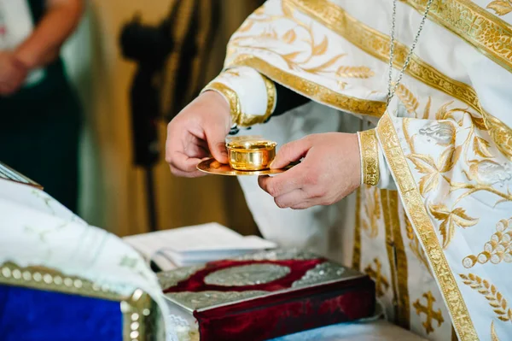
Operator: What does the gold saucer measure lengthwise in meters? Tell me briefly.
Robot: I'd guess 0.14 m.
